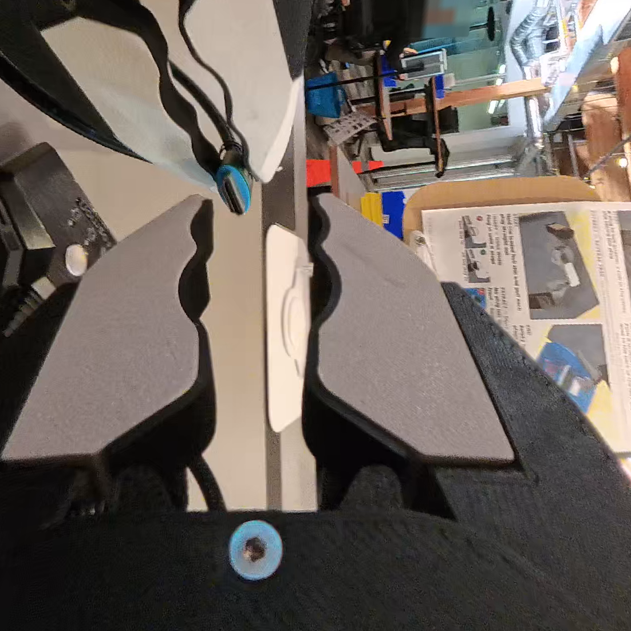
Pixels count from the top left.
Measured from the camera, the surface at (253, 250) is 18.5 in away.
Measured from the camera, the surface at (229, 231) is 16.3 in away.
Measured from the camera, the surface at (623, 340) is 23.1 in away.
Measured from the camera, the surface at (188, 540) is 2.2 in away.
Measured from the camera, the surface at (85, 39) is 4.4 in away.
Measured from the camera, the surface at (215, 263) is 15.1 in away.
